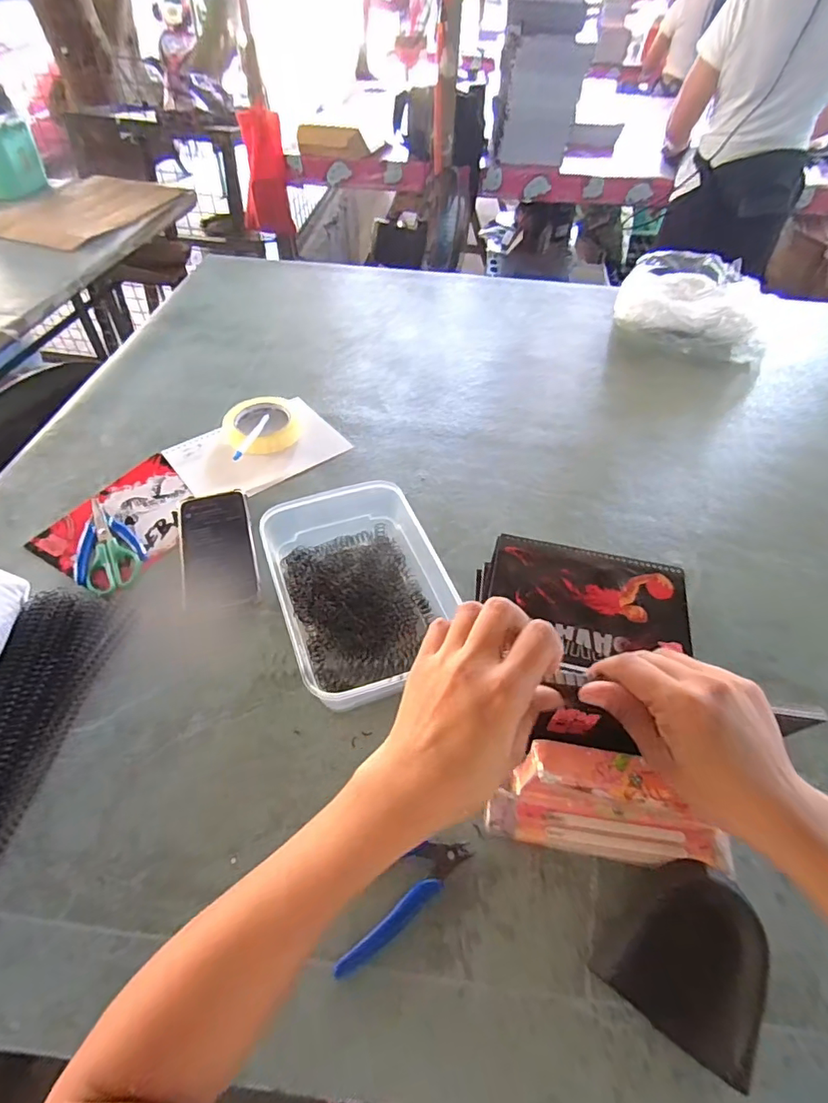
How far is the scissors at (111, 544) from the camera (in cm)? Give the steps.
Edge pixels: (98, 498), (92, 591)
True size parallel to the image plane ~ 10.7 cm
Size in the image = sqrt((98 - 92)**2 + (591 - 498)**2) = 93 px
Focal length ~ 510 px
Distance from the camera = focal length * true size / size in the image = 510 * 10.7 / 93 = 58.7 cm
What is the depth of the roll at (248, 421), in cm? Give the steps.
Edge pixels: (221, 426), (301, 426)
True size parallel to the image plane ~ 11.5 cm
Size in the image = 301 - 221 = 80 px
Distance from the camera = focal length * true size / size in the image = 510 * 11.5 / 80 = 73.3 cm
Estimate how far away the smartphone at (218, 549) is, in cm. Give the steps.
Edge pixels: (222, 493), (221, 607)
True size parallel to the image plane ~ 13.1 cm
Size in the image = sqrt((222 - 221)**2 + (607 - 493)**2) = 114 px
Distance from the camera = focal length * true size / size in the image = 510 * 13.1 / 114 = 58.6 cm
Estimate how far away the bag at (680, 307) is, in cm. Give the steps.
Edge pixels: (615, 296), (765, 324)
True size parallel to the image plane ~ 28.9 cm
Size in the image = sqrt((765 - 615)**2 + (324 - 296)**2) = 153 px
Distance from the camera = focal length * true size / size in the image = 510 * 28.9 / 153 = 96.3 cm
